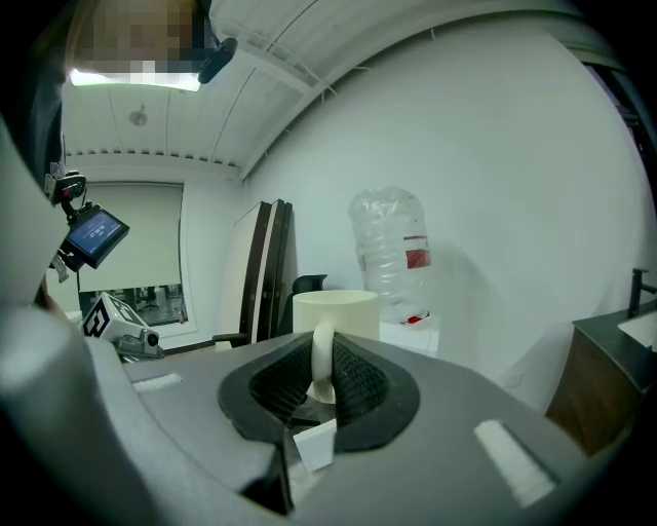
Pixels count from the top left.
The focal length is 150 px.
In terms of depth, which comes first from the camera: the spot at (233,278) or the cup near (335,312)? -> The cup near (335,312)
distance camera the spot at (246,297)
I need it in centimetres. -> 112.0cm
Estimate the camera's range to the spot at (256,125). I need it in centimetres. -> 137.8cm
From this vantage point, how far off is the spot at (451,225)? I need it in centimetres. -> 61.8cm
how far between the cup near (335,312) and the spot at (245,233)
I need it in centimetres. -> 149.9cm
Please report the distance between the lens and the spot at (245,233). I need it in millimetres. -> 1355mm
